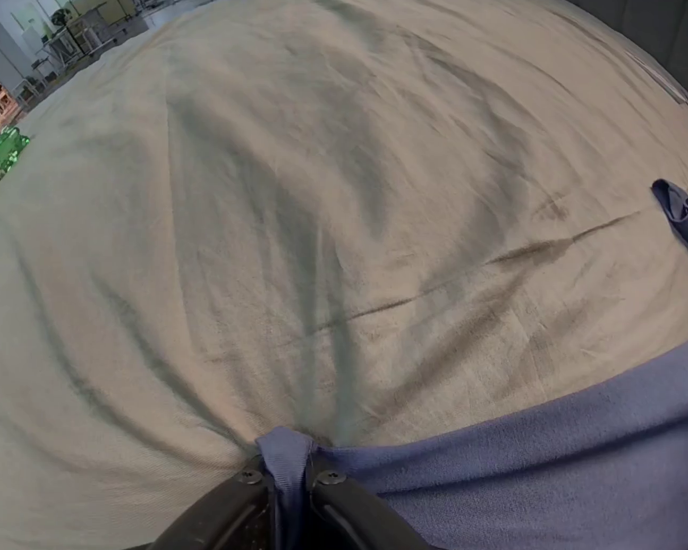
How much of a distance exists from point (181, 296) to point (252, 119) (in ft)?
0.361

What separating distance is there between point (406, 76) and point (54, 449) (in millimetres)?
282

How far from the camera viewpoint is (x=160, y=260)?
0.113 m

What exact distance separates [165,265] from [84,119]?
11.08 inches

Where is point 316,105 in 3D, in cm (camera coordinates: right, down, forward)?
(-1.2, -9.6, 15.6)

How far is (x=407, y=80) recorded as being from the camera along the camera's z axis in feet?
0.553

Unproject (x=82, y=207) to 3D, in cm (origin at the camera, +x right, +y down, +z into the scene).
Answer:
(-16.0, -5.1, 14.0)

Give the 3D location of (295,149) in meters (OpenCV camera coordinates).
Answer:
(-0.021, -0.061, 0.138)

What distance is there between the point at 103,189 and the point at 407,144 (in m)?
0.176

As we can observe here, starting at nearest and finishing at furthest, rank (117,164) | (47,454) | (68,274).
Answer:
(47,454) → (68,274) → (117,164)

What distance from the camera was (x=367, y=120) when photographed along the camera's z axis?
0.481ft

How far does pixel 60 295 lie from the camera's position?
110mm

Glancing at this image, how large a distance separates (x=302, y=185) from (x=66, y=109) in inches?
17.31

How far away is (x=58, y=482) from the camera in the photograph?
2.75 inches

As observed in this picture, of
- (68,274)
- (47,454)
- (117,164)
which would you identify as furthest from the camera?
(117,164)

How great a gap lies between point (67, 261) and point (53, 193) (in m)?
0.099

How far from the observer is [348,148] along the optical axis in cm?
13.6

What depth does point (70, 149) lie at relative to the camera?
18.7cm

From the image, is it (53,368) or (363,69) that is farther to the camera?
(363,69)

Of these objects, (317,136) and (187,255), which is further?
(317,136)

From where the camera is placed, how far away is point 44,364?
0.302 ft

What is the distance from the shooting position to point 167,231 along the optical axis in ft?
0.395

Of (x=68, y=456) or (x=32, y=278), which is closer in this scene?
(x=68, y=456)
